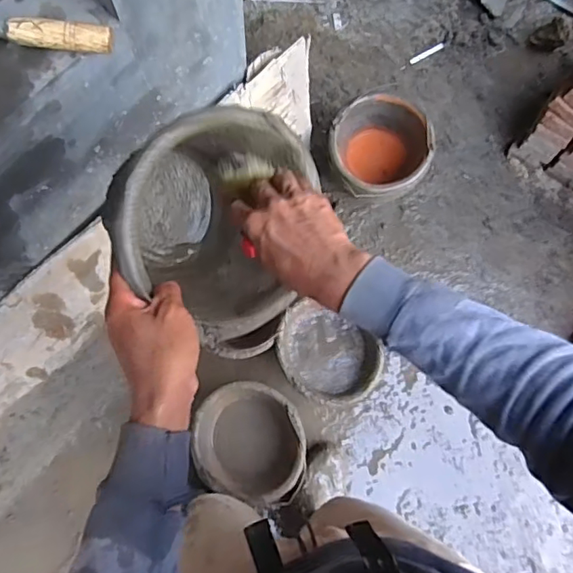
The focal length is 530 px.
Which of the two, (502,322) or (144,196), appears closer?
(502,322)

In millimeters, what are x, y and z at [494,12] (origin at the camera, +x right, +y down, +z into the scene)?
(708, -935, 1712)

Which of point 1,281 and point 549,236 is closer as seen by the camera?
point 1,281

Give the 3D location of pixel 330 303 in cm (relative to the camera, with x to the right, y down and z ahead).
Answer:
(3.7, 1.1, 46.6)

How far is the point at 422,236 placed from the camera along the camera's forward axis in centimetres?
155.1

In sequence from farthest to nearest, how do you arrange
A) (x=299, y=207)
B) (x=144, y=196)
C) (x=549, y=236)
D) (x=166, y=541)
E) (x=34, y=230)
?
(x=549, y=236) > (x=34, y=230) > (x=144, y=196) > (x=299, y=207) > (x=166, y=541)

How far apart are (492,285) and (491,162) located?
371mm

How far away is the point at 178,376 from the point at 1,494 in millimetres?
1153

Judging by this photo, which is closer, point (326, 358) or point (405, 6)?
point (326, 358)

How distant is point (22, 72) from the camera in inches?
23.51

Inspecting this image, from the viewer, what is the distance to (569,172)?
1527 millimetres

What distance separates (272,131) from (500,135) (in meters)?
1.29

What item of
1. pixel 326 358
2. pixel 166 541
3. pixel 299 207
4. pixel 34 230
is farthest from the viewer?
pixel 326 358

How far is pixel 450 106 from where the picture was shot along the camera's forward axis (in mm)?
1660

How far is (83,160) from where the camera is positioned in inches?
30.45

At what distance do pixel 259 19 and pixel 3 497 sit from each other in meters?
1.55

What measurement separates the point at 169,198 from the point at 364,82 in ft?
3.84

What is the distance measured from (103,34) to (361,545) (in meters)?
0.59

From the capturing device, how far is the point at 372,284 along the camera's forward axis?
0.45 m

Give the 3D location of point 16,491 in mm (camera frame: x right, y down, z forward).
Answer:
(-668, 489, 1395)

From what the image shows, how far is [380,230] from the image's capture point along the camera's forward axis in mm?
1565

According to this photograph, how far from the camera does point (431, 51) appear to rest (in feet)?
5.53

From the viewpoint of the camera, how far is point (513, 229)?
5.215 ft
